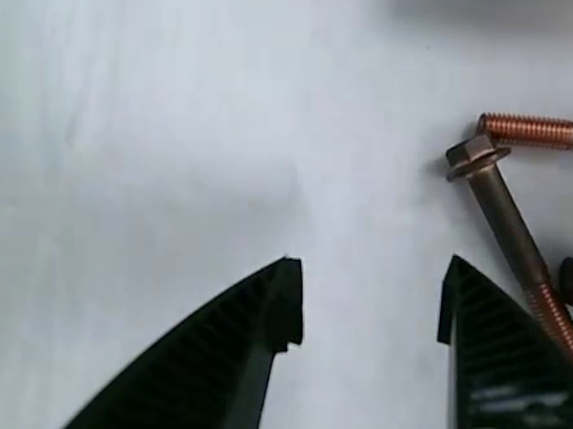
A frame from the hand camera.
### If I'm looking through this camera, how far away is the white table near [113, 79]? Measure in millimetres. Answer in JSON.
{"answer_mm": 198}

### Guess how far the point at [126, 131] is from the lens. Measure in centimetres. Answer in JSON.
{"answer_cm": 19.5}

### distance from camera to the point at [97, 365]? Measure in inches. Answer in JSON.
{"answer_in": 7.3}

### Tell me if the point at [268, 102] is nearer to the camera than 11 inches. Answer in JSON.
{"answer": true}

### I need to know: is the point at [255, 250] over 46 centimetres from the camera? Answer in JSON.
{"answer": false}

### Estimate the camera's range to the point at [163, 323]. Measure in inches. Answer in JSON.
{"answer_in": 7.3}

